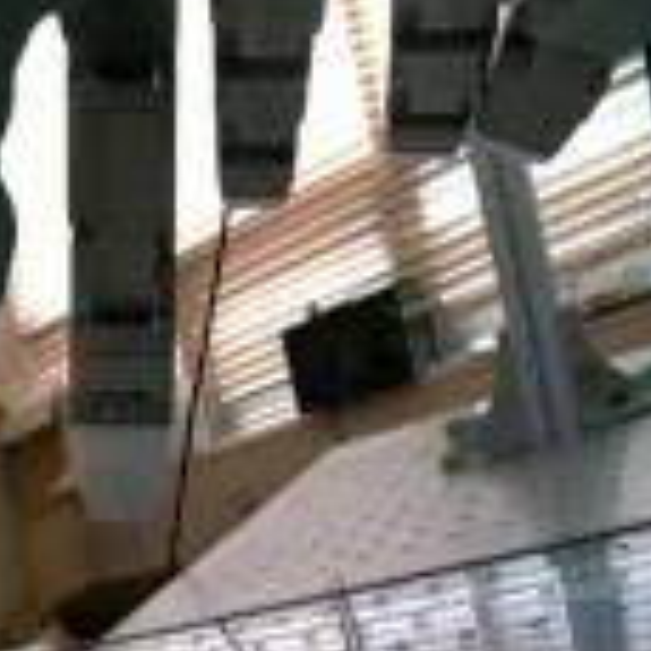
- viewer distance to point (433, 444): 0.633 metres.
- point (444, 382) distance from viewpoint: 2.590 metres.
- estimated depth of point (365, 523): 0.481 metres.
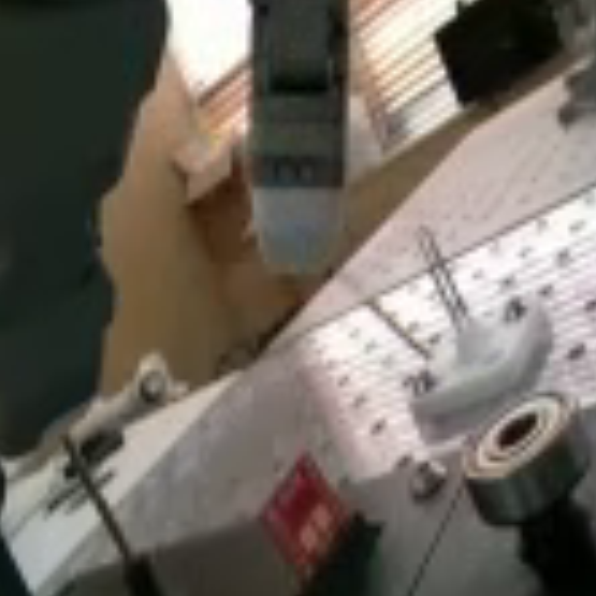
- viewer distance to the small red board located at (308, 518): 0.178 metres.
- the post located at (561, 550) distance from viewpoint: 0.133 metres.
- estimated depth of point (383, 131): 3.043 metres.
